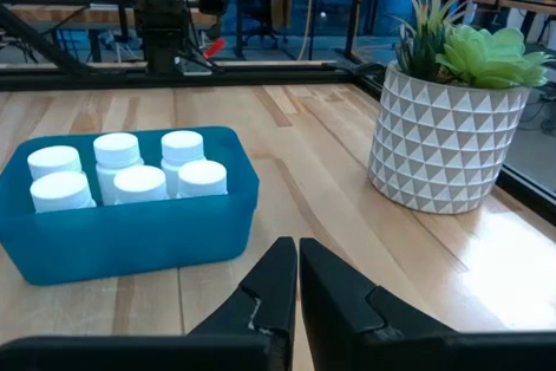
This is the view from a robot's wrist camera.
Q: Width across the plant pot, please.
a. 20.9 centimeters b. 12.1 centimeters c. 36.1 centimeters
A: b. 12.1 centimeters
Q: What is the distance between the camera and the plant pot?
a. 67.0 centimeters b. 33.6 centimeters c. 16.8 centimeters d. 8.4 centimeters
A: b. 33.6 centimeters
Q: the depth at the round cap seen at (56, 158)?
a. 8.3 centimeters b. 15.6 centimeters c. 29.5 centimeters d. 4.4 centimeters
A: c. 29.5 centimeters
